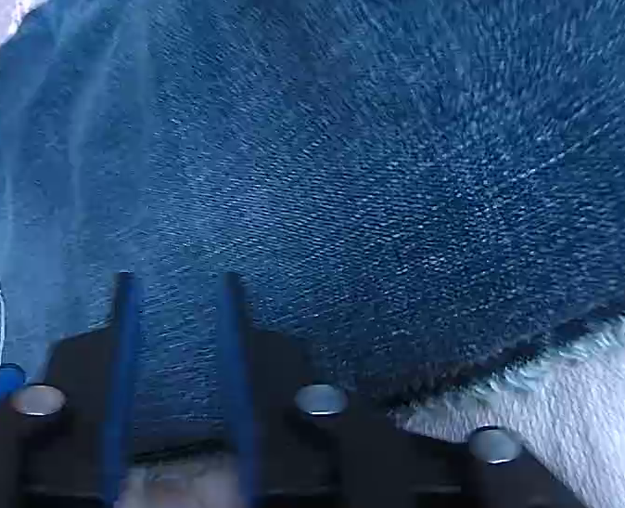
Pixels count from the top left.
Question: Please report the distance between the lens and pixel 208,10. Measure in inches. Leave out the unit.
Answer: 5.6

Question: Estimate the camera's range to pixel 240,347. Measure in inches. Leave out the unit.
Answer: 3.9

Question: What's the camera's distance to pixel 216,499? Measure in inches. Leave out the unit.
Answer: 5.9

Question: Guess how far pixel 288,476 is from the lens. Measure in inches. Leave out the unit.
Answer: 2.9

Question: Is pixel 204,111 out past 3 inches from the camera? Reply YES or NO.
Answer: YES

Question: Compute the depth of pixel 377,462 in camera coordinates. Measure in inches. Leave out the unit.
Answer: 2.9

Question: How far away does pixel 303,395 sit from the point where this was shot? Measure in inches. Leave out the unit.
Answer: 3.4

